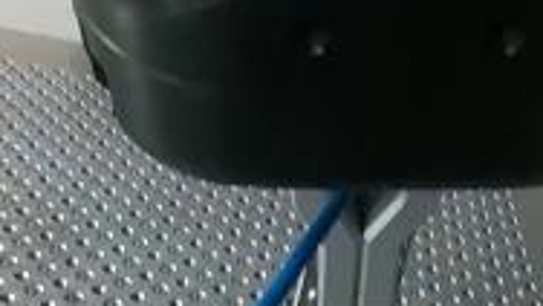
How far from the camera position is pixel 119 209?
1.713 ft

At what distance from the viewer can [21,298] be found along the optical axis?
43.4cm

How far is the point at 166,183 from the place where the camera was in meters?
0.558

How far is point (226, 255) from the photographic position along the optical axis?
495mm

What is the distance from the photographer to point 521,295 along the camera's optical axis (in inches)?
19.95

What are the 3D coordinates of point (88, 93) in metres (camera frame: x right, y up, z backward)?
(-0.134, 0.043, -0.657)

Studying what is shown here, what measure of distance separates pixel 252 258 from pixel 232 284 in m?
0.030

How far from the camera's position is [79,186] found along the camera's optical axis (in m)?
0.540

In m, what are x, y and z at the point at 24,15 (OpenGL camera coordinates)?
(-0.324, 0.178, -1.193)

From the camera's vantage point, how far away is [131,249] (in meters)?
0.486

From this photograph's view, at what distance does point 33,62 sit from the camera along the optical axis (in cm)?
69.1

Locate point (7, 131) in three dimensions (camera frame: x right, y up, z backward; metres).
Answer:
(-0.173, 0.014, -0.587)

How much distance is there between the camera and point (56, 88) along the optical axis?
0.659 meters
